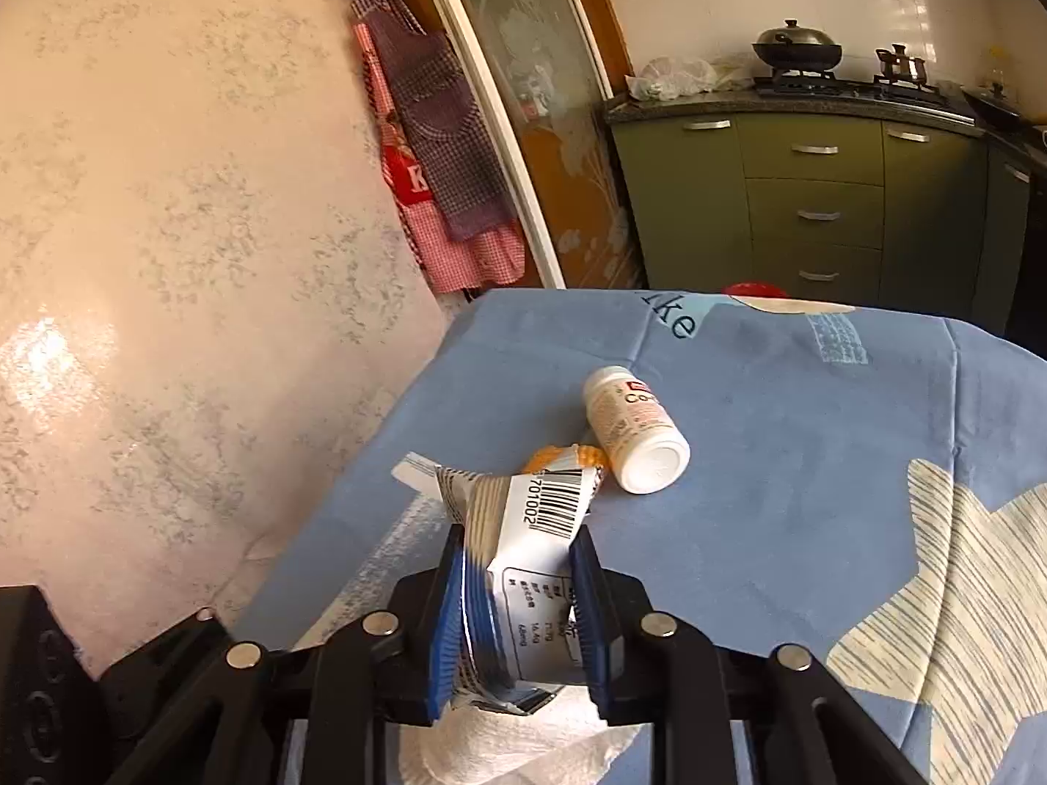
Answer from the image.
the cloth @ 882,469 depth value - 21.3 centimeters
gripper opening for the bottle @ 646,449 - 4.3 centimeters
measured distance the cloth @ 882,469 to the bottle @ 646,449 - 16.1 centimeters
